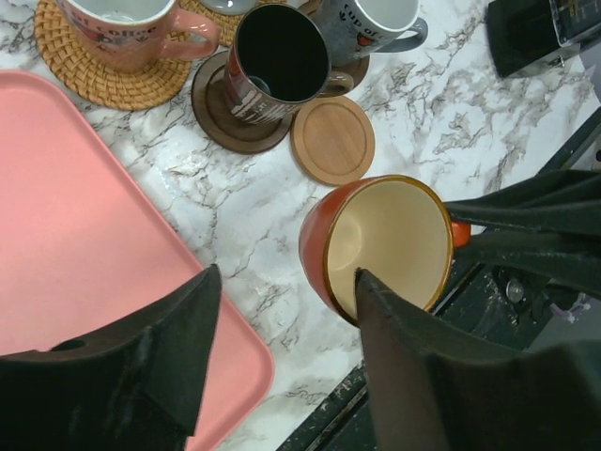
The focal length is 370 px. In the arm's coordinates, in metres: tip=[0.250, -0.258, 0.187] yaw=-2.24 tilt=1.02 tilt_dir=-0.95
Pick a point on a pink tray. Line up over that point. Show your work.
Pink tray: at (90, 254)
Spot straight below the gripper: (209, 269)
Error right in the image ~ -0.086 m
Error up in the image ~ 0.012 m
Image right, in the arm's axes = (cos(yaw), sin(yaw)) = (cos(-2.24), sin(-2.24)) = (-0.620, -0.784)
Image up, in the arm's axes = (-sin(yaw), cos(yaw)) = (0.784, -0.620)
Move = error right * image right + error up * image up = -0.086 * (-0.620, -0.784) + 0.012 * (0.784, -0.620) = (0.063, 0.060) m
Target = tip + move = (0.250, -0.258) + (0.063, 0.060) = (0.313, -0.198) m
Length of the move = sqrt(0.063**2 + 0.060**2) = 0.087 m
Already lined up (within 0.02 m)? 0.087 >= 0.02, so no
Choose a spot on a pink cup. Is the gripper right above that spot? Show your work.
Pink cup: at (124, 33)
Spot straight below the gripper: (209, 269)
Error right in the image ~ -0.067 m
Error up in the image ~ 0.135 m
Image right, in the arm's axes = (cos(yaw), sin(yaw)) = (cos(-2.24), sin(-2.24)) = (-0.620, -0.784)
Image up, in the arm's axes = (-sin(yaw), cos(yaw)) = (0.784, -0.620)
Move = error right * image right + error up * image up = -0.067 * (-0.620, -0.784) + 0.135 * (0.784, -0.620) = (0.147, -0.031) m
Target = tip + move = (0.250, -0.258) + (0.147, -0.031) = (0.397, -0.289) m
Length of the move = sqrt(0.147**2 + (-0.031)**2) = 0.150 m
Lined up (within 0.02 m)? 0.150 >= 0.02, so no
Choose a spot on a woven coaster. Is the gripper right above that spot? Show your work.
Woven coaster: at (148, 88)
Spot straight below the gripper: (209, 269)
Error right in the image ~ -0.051 m
Error up in the image ~ 0.141 m
Image right, in the arm's axes = (cos(yaw), sin(yaw)) = (cos(-2.24), sin(-2.24)) = (-0.620, -0.784)
Image up, in the arm's axes = (-sin(yaw), cos(yaw)) = (0.784, -0.620)
Move = error right * image right + error up * image up = -0.051 * (-0.620, -0.784) + 0.141 * (0.784, -0.620) = (0.142, -0.047) m
Target = tip + move = (0.250, -0.258) + (0.142, -0.047) = (0.392, -0.305) m
Length of the move = sqrt(0.142**2 + (-0.047)**2) = 0.150 m
Lined up (within 0.02 m)? 0.150 >= 0.02, so no
